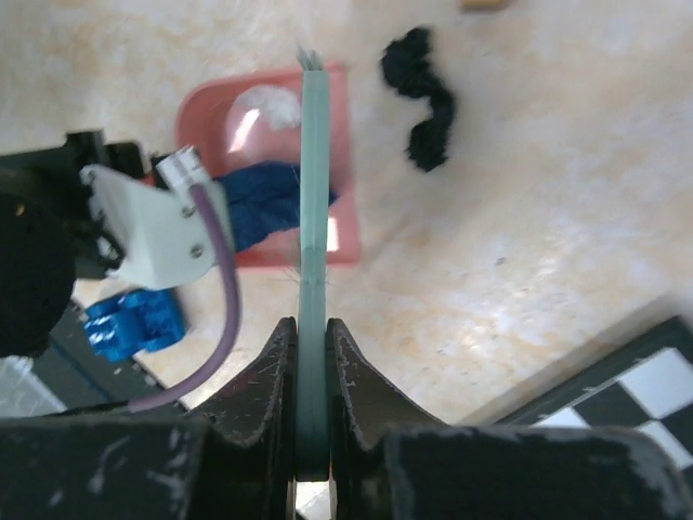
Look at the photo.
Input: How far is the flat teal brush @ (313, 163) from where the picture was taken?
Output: approximately 0.161 m
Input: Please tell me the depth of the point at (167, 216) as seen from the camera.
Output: approximately 0.213 m
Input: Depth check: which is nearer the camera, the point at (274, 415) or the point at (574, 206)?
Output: the point at (274, 415)
